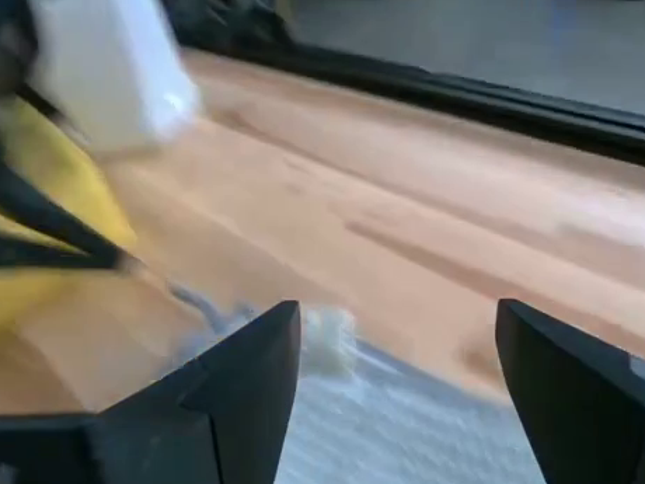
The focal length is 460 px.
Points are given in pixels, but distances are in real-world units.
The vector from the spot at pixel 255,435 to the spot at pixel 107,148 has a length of 0.428 metres.
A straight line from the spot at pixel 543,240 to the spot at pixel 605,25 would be 2.355 metres long.
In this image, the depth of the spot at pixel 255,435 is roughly 0.075 metres.
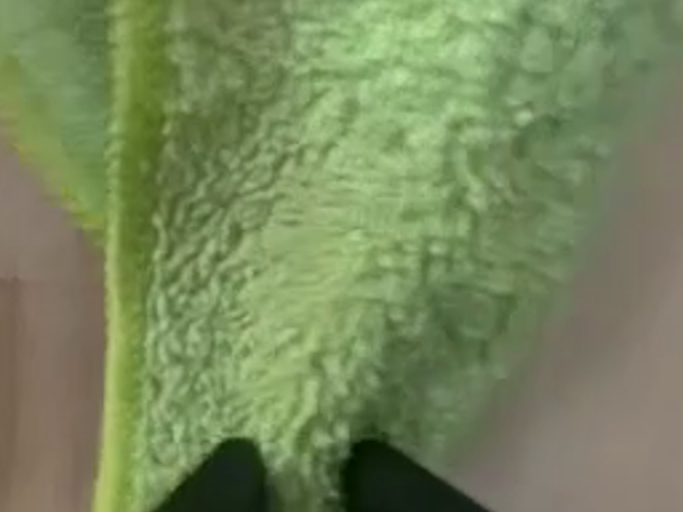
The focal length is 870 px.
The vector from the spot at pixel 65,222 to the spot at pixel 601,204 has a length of 0.068 metres.
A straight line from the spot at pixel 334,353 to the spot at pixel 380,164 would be 0.023 metres long.
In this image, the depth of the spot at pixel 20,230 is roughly 0.099 metres.
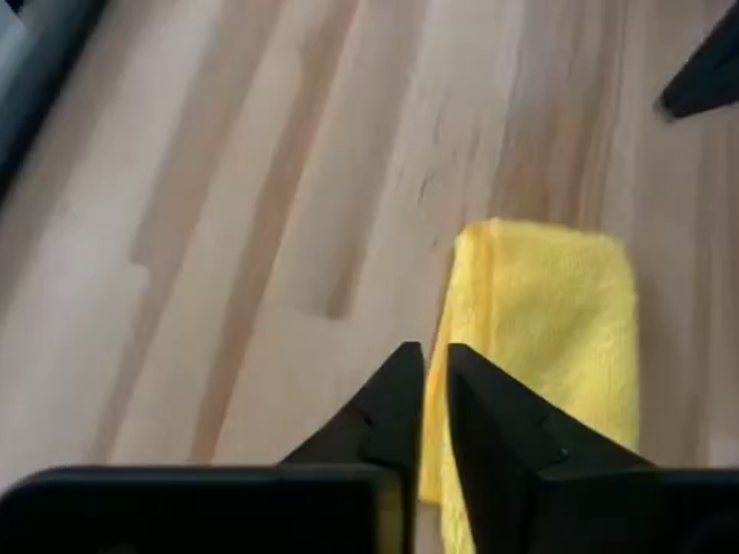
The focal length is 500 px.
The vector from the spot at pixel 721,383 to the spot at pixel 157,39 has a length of 0.349 metres.
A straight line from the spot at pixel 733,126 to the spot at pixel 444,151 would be 0.170 metres long.
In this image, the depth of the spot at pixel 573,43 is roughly 0.291 metres.
